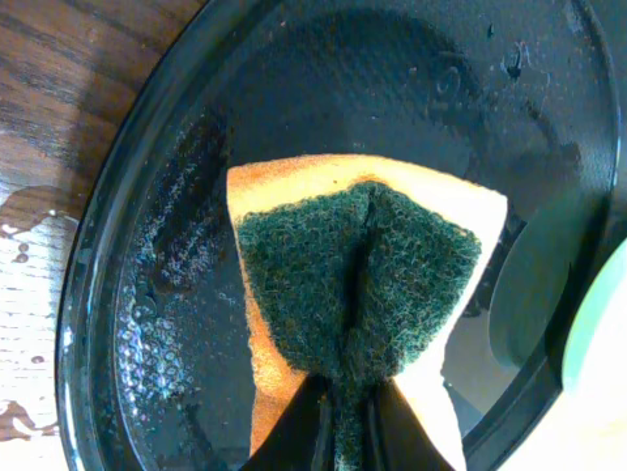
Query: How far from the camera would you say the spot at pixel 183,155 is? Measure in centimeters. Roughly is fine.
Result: About 14 centimeters
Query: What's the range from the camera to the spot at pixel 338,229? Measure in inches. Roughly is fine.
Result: About 3 inches
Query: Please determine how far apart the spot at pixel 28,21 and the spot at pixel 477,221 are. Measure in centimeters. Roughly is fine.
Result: About 12 centimeters
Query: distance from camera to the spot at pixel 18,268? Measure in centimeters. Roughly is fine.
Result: About 13 centimeters
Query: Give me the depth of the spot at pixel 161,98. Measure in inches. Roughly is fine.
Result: About 5 inches
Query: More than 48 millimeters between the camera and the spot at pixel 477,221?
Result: Yep
